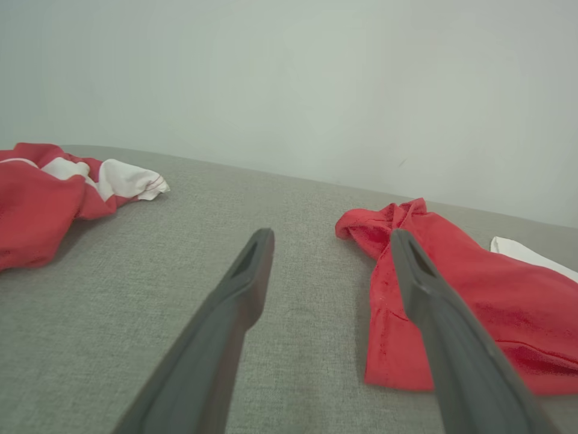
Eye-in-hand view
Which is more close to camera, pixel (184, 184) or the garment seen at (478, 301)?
garment seen at (478, 301)
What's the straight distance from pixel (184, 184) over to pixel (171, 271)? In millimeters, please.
149
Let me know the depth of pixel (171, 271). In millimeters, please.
226
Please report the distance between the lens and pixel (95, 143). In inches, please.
23.9
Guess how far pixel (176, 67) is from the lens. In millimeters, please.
536
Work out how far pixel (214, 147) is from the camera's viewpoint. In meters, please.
0.601
